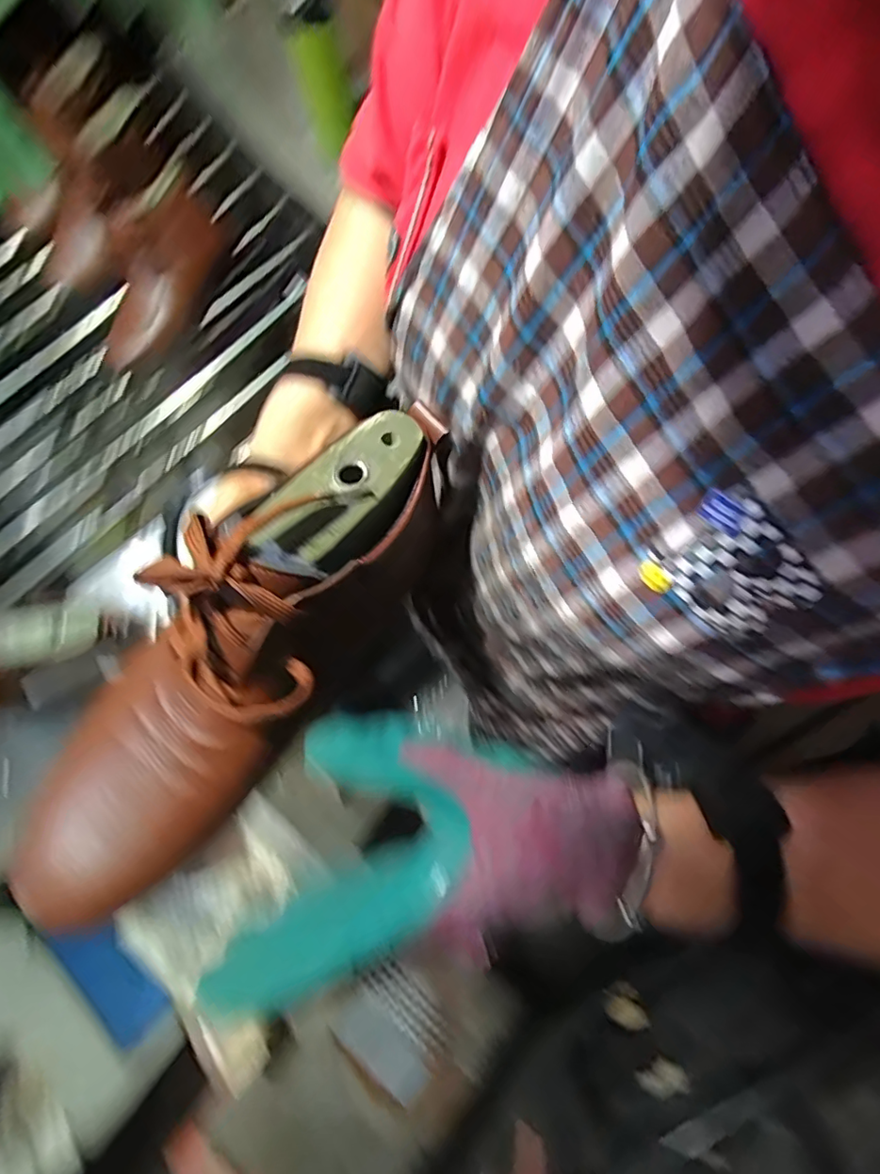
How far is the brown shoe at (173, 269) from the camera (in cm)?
79.3
